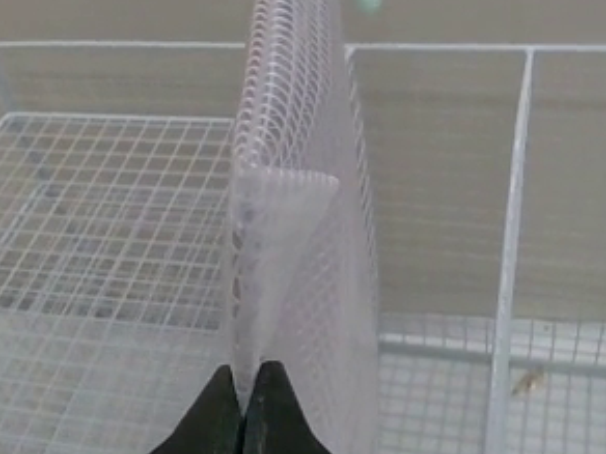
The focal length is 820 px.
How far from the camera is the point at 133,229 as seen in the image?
0.554 meters

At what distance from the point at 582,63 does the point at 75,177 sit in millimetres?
304

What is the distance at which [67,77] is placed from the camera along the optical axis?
0.480 m

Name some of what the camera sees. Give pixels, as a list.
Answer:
- wire basket (548,52)
- upright mesh pouch (299,146)

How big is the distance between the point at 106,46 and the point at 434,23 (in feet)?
0.583

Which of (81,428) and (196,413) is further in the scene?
(81,428)

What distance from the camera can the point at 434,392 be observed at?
0.543m

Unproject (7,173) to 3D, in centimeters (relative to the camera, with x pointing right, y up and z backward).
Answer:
(-17.7, 3.2, -48.9)

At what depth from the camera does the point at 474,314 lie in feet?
1.825

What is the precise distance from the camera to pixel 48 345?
60.1 cm

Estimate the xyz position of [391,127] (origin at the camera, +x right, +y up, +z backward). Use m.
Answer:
(0.048, 0.054, -0.452)

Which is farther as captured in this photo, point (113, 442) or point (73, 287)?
point (73, 287)

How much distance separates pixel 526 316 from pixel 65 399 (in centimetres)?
32.5

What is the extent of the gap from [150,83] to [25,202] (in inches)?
4.66

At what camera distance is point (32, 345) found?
23.69 inches

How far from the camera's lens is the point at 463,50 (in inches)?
15.60

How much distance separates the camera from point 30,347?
1.971ft

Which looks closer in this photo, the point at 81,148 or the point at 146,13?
the point at 146,13
